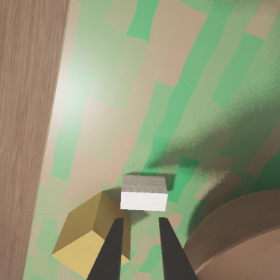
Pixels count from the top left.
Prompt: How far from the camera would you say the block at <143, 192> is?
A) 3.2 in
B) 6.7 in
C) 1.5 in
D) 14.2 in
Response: B

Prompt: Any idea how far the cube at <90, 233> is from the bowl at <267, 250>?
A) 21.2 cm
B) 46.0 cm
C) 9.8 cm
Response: A

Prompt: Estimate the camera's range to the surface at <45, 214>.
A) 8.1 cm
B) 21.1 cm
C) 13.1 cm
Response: B

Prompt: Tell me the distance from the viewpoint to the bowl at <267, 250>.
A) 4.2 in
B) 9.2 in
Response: B

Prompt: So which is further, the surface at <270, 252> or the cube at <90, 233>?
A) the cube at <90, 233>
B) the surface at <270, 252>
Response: B

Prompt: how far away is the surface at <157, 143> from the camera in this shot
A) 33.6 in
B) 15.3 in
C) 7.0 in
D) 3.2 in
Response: C

